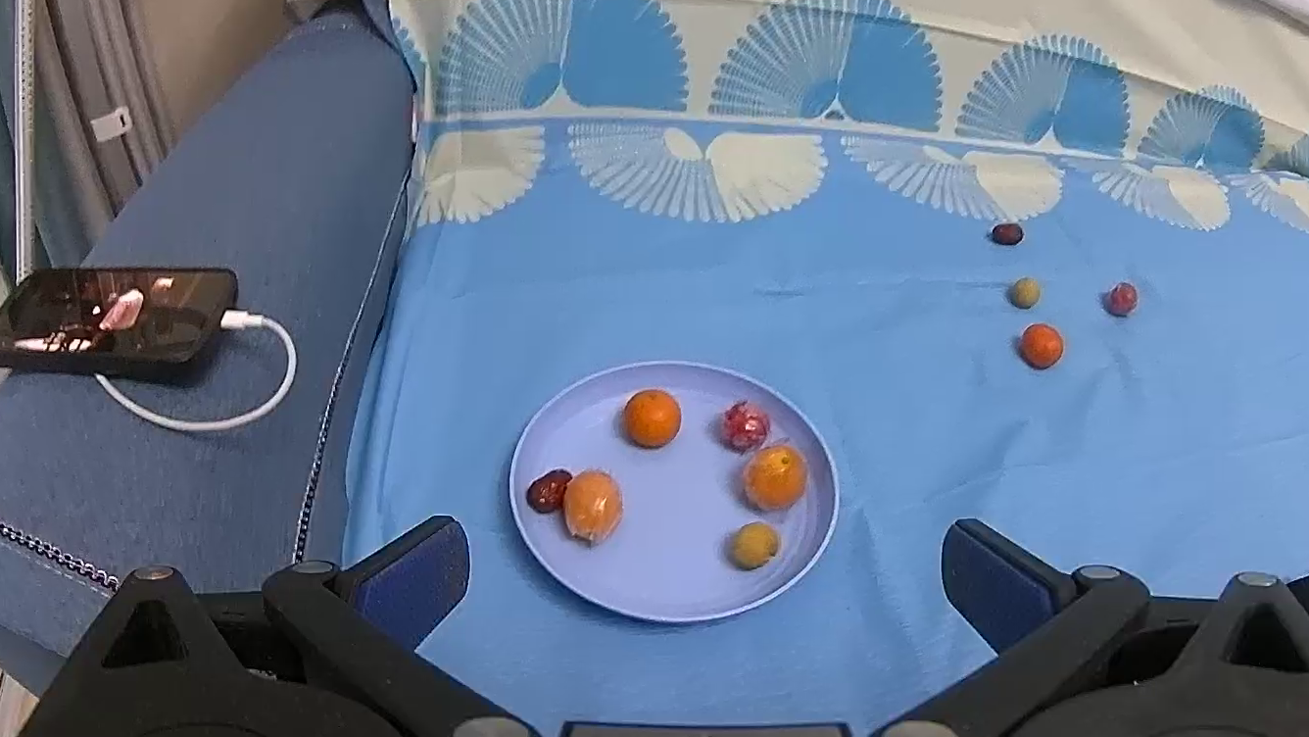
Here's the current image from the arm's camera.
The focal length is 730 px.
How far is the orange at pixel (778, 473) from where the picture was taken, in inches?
about 17.0 in

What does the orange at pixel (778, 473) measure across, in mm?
about 39 mm

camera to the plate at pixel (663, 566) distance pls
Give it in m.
about 0.410 m

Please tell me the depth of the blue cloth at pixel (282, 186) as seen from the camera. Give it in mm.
about 440 mm

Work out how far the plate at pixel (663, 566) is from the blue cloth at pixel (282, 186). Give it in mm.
about 365 mm

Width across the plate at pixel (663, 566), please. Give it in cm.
about 19.9 cm

